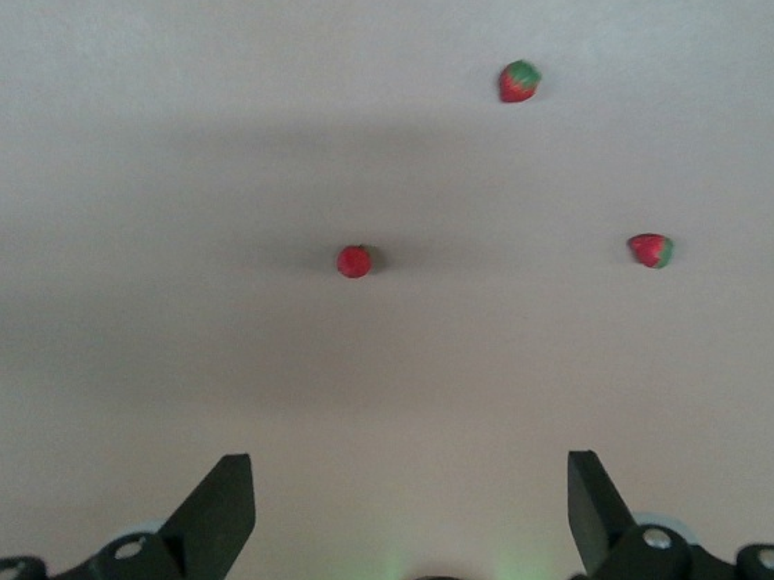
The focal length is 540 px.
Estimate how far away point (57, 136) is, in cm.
50.4
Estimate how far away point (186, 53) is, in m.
0.47
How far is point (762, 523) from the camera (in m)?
0.60
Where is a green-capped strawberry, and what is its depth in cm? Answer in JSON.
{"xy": [518, 82], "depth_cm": 43.7}
